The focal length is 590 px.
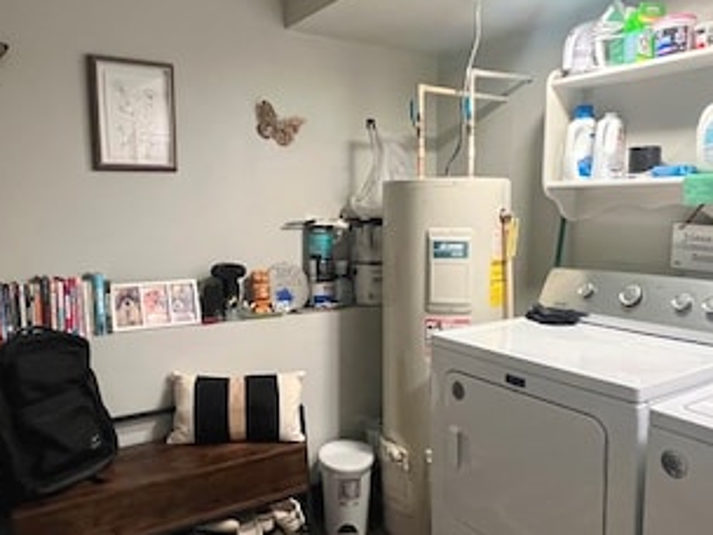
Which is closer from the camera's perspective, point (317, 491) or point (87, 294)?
point (87, 294)

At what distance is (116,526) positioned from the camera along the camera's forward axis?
196 centimetres

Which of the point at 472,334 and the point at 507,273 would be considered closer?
the point at 472,334

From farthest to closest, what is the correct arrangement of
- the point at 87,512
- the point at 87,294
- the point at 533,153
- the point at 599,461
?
the point at 533,153 → the point at 87,294 → the point at 87,512 → the point at 599,461

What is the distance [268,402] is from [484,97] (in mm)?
1695

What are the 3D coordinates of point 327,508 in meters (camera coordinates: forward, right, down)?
(2.58, -0.13, 1.05)

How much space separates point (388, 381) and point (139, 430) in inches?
40.7

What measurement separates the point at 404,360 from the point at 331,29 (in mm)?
1532

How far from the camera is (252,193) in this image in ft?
8.83

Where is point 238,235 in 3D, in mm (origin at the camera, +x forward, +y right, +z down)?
(2676, -534, -142)

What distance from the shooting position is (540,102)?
2660 mm

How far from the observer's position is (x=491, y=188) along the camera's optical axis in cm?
238

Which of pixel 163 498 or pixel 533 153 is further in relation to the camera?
pixel 533 153

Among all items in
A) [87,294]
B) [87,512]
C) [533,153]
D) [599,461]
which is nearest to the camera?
[599,461]

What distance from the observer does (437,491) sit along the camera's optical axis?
2076mm

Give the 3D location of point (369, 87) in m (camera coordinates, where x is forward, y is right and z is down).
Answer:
(3.00, 0.06, -0.90)

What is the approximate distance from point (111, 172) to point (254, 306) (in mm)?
805

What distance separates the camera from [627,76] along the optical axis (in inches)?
82.5

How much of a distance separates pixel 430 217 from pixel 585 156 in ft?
2.05

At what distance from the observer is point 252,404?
7.75 feet

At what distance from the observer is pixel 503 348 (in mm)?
1829

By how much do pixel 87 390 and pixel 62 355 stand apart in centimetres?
15

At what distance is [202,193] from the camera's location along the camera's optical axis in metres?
2.57
